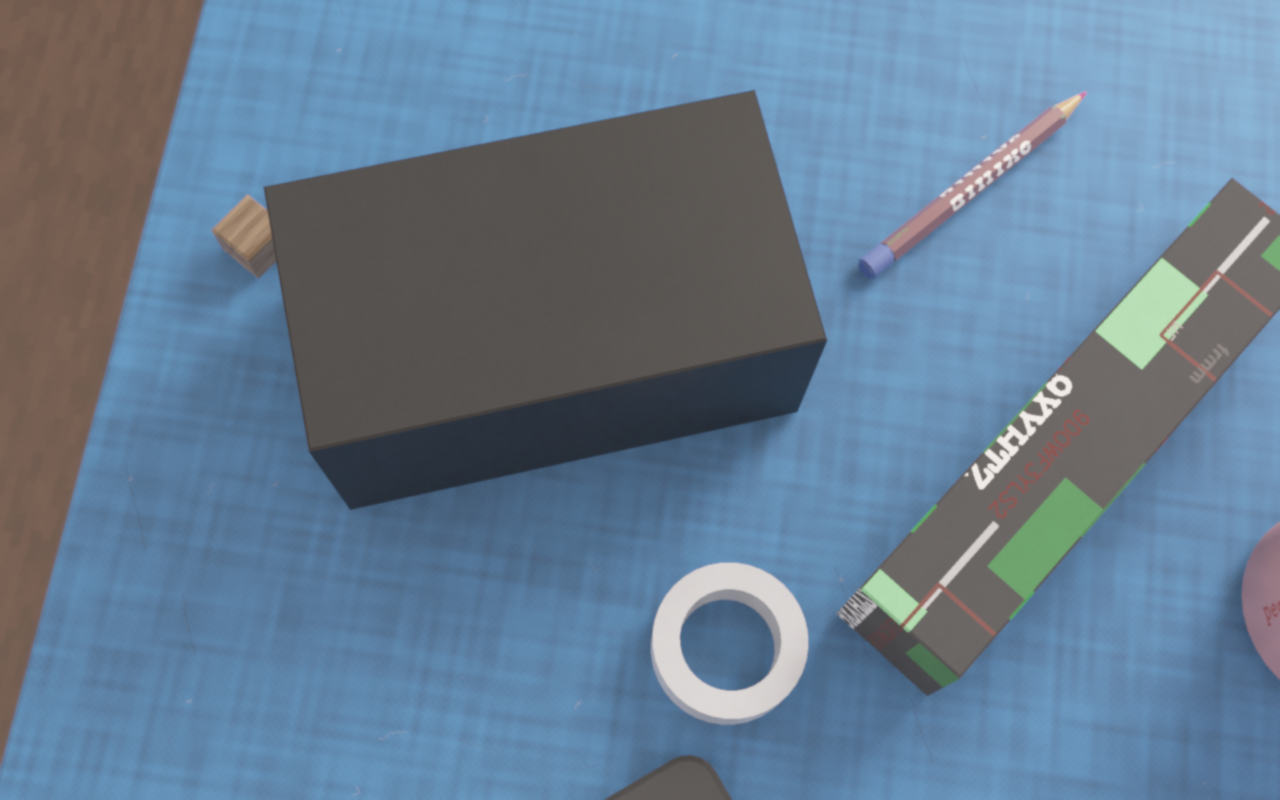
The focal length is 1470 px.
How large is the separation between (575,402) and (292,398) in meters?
0.119

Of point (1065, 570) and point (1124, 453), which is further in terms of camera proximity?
point (1065, 570)

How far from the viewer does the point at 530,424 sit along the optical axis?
1.459 ft

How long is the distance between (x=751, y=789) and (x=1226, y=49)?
0.326 metres

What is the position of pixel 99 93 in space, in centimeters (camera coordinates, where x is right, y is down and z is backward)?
(-53.2, -30.2, -144.3)

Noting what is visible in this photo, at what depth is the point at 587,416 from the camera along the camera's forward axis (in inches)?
17.74

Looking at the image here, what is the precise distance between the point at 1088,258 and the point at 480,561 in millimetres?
240

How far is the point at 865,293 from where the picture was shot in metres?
0.517

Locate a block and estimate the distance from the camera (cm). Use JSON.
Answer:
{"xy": [247, 236], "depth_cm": 49.9}

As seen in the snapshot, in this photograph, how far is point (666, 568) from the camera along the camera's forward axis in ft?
1.593

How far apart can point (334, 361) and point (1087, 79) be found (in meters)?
0.301

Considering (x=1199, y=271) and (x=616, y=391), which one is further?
(x=1199, y=271)

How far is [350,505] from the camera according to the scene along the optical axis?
483 millimetres

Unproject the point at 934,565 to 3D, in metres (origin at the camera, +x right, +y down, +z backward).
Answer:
(0.088, 0.050, -0.440)

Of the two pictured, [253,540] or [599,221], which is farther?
[253,540]

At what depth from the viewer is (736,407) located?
479 mm

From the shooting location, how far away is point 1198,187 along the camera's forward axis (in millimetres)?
533

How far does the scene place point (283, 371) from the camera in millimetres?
504
